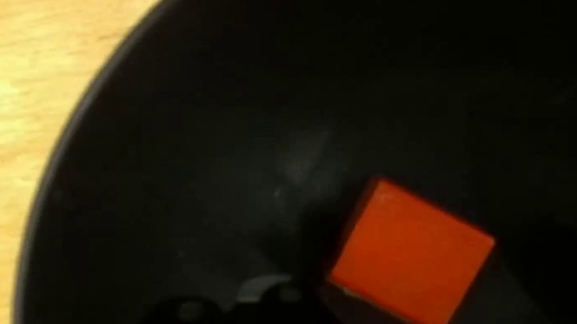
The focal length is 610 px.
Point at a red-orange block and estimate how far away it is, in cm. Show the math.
Position in the image: (415, 251)
Endpoints: (353, 228), (467, 289)
Apparent size = √((467 − 353)² + (289 − 228)²) = 129 px
Actual size ≈ 3.0 cm
Distance from the camera = focal length × actual size / apparent size = 610 × 3.0 / 129 = 14.2 cm
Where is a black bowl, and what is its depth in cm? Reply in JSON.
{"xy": [574, 64], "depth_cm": 14.3}
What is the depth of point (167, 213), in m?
0.134
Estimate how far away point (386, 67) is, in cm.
14.6
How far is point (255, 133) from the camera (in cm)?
14.4
